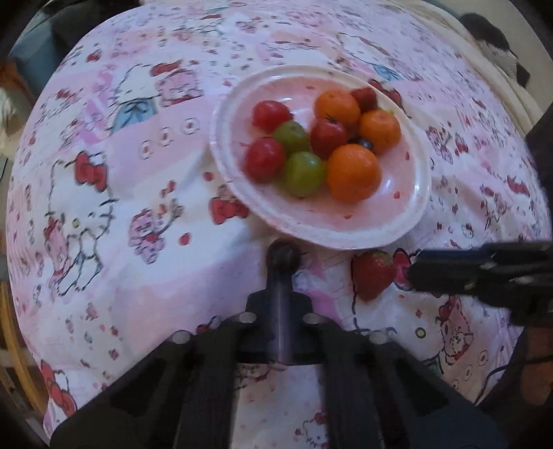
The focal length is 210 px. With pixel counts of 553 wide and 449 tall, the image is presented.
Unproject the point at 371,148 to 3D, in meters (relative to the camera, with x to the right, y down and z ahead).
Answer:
(0.084, -0.066, 0.171)

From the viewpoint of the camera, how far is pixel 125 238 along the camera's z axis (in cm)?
12.7

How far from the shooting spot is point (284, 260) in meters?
0.124

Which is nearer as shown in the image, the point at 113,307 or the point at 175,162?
the point at 113,307

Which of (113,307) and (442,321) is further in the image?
(442,321)

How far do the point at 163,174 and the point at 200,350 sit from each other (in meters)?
0.134

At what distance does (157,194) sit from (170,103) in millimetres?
91

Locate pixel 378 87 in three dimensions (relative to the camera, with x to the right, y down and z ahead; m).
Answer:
(0.120, -0.160, 0.196)

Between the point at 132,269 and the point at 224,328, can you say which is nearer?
the point at 224,328

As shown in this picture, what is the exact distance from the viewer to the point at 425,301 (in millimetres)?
131

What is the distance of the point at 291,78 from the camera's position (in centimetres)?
18.6

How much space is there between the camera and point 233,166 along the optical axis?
14.1 cm

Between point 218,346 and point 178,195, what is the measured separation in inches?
4.42

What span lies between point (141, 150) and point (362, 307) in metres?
0.216

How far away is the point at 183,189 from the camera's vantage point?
145 mm

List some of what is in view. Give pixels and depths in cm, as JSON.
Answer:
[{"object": "loose strawberry", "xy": [373, 275], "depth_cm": 13.0}, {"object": "pink cartoon-print cloth", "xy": [121, 193], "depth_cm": 14.1}, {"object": "white plate", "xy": [420, 193], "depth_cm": 15.3}]

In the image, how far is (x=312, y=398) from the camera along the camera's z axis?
103 millimetres

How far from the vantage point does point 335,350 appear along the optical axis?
0.066m
